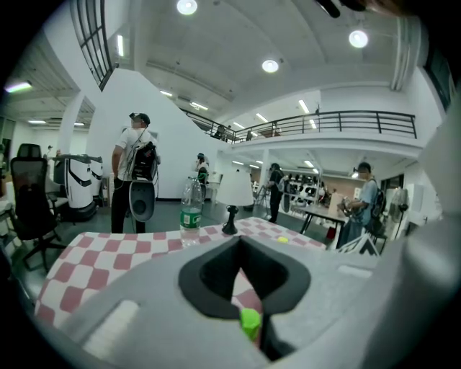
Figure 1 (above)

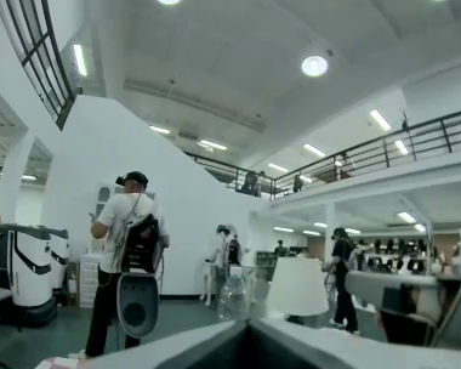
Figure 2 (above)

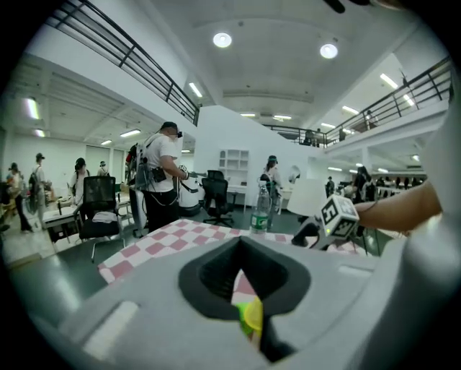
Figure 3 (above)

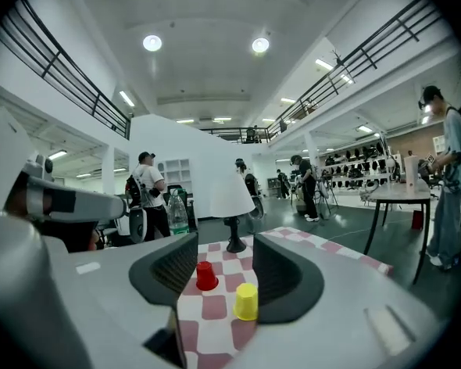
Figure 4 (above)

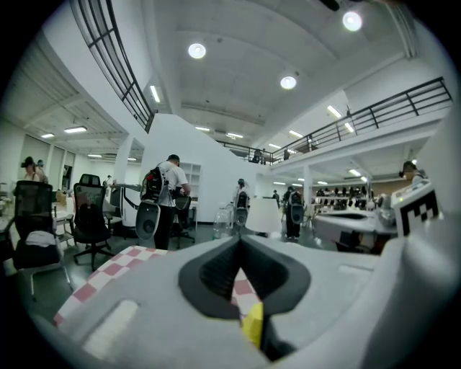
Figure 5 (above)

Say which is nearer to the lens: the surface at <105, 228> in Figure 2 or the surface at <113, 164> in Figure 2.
the surface at <105, 228> in Figure 2
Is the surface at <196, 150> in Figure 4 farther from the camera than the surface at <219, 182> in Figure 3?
yes
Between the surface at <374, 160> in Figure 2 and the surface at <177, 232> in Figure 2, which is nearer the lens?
the surface at <177, 232> in Figure 2
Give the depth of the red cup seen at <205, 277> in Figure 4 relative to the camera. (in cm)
30 centimetres
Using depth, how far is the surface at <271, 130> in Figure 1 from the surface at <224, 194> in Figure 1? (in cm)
427 centimetres
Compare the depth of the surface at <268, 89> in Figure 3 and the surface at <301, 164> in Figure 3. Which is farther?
the surface at <268, 89> in Figure 3
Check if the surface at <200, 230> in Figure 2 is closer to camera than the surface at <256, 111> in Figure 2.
yes
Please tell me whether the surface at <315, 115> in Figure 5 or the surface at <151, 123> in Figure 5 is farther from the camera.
the surface at <315, 115> in Figure 5
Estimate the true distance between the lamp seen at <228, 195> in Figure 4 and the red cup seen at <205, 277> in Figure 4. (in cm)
29 centimetres
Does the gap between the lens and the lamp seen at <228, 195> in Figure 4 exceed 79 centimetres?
no
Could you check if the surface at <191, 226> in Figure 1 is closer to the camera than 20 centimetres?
no
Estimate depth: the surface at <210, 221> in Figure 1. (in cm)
211 centimetres
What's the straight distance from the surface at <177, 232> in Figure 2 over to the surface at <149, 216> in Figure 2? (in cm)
187 centimetres
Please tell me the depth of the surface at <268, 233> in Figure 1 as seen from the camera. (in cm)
64 centimetres
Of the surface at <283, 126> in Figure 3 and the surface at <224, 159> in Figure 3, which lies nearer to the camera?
the surface at <224, 159> in Figure 3
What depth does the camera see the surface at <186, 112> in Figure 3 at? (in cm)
289 centimetres
